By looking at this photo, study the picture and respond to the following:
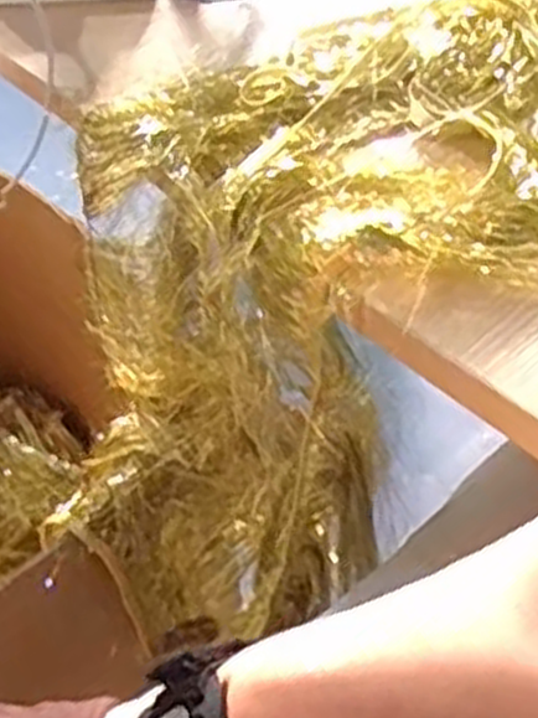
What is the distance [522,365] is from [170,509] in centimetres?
36.6

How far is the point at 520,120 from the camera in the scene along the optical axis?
57.5 cm

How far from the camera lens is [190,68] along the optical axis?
61.7 centimetres

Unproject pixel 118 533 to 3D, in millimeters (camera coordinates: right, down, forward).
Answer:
(-109, 124, 730)

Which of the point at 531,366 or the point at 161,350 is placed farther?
the point at 161,350

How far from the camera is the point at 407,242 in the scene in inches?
19.53

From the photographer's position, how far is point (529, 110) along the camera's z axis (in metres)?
0.579

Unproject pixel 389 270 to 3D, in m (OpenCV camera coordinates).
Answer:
(0.061, -0.045, 0.496)

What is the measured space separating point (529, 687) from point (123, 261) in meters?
0.471

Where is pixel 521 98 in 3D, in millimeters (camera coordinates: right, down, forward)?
(151, -156, 580)

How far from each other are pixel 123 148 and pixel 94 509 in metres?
0.269

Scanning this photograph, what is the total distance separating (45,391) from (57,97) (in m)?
0.664

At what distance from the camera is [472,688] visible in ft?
0.827

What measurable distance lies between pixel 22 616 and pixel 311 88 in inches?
16.15

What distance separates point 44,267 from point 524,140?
735mm

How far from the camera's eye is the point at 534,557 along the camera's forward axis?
26.9cm

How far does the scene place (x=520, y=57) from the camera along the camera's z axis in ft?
1.947

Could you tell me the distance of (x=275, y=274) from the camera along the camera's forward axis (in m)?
0.531

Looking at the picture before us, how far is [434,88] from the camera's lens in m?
0.587
